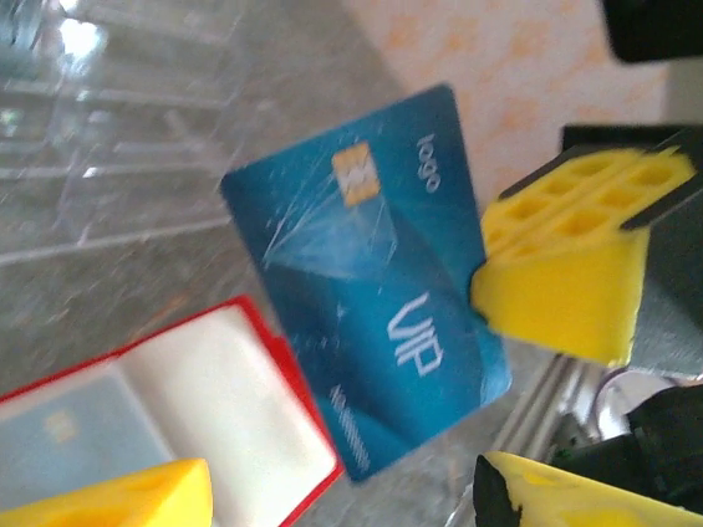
the depth move for the pale grey card near [36, 435] to reach the blue card near [372, 311], relative to the camera, is closer
The side of the image the pale grey card near [36, 435] must move toward to reach the blue card near [372, 311] is the right.
best vertical move in the frame to get away from the blue card near [372, 311]: down
